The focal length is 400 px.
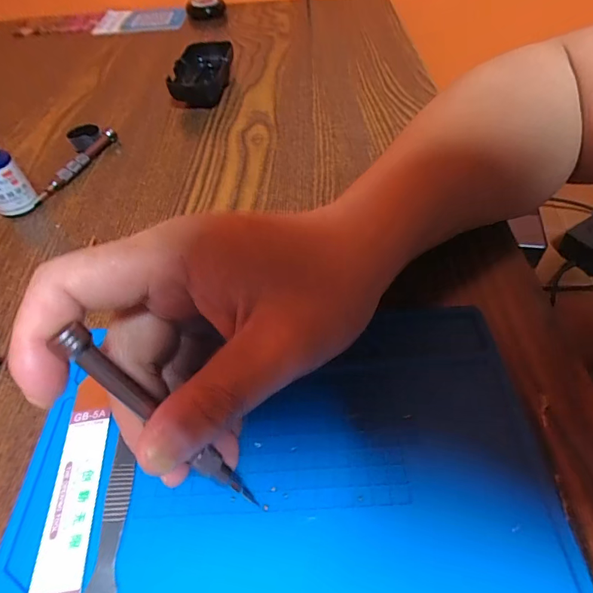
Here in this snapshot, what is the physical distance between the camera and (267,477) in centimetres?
17.7

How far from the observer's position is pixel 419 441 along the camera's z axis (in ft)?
0.59

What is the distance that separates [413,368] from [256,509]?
0.327 feet

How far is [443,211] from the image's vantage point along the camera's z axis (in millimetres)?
208

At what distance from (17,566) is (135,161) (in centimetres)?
30.0

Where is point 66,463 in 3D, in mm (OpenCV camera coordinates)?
(-105, 76, 182)

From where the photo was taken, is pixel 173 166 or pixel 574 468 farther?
pixel 173 166

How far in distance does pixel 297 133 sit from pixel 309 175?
69 mm

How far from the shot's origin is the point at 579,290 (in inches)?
23.87

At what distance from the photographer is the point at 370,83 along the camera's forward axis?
16.76 inches

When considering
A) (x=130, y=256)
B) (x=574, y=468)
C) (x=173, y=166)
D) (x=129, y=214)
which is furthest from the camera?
(x=173, y=166)

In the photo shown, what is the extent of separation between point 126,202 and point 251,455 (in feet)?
0.74

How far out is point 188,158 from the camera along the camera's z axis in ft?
1.15

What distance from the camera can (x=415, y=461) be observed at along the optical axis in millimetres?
176

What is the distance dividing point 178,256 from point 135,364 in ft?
0.15

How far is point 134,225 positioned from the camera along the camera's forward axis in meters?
0.30

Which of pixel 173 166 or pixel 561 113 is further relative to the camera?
pixel 173 166

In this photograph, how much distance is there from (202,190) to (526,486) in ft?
0.92

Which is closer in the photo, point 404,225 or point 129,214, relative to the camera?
point 404,225

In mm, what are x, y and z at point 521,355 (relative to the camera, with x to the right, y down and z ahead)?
(117, 31, 208)

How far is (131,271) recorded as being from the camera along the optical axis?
0.13 m

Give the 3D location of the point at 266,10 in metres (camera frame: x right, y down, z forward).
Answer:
(-0.045, -0.432, 0.602)

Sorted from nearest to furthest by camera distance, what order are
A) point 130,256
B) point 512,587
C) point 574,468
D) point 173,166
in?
point 130,256
point 512,587
point 574,468
point 173,166
